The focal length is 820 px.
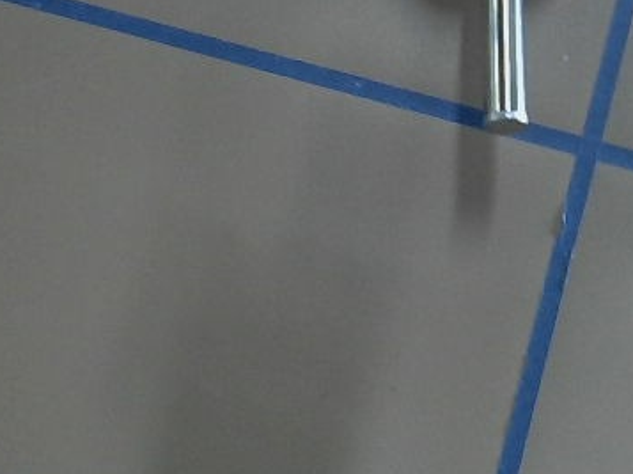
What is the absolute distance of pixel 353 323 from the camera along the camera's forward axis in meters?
0.40

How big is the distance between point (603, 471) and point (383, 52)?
228mm

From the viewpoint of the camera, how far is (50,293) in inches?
16.14

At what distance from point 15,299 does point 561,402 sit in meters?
0.27

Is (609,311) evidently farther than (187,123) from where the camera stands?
No

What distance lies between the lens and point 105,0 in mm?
426

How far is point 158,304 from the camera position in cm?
40.5

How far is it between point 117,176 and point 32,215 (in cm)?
4.6

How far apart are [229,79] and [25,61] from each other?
0.343 feet

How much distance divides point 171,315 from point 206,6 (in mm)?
157

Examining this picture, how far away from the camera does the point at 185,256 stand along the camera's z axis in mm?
406

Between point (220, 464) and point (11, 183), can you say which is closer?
point (220, 464)

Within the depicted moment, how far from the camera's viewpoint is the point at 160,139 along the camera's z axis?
16.33 inches

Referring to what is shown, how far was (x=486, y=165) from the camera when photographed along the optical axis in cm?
39.8

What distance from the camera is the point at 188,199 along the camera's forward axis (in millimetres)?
410

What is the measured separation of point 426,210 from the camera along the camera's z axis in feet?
1.31

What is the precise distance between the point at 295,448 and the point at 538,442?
0.11 metres

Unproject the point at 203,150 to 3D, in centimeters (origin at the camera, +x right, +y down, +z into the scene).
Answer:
(-5.6, -4.3, 41.2)

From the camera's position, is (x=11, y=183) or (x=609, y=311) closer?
(x=609, y=311)

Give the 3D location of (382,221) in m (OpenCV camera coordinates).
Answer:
(0.032, -0.008, 0.400)

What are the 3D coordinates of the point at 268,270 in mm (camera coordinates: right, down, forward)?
(-23, 16, 402)
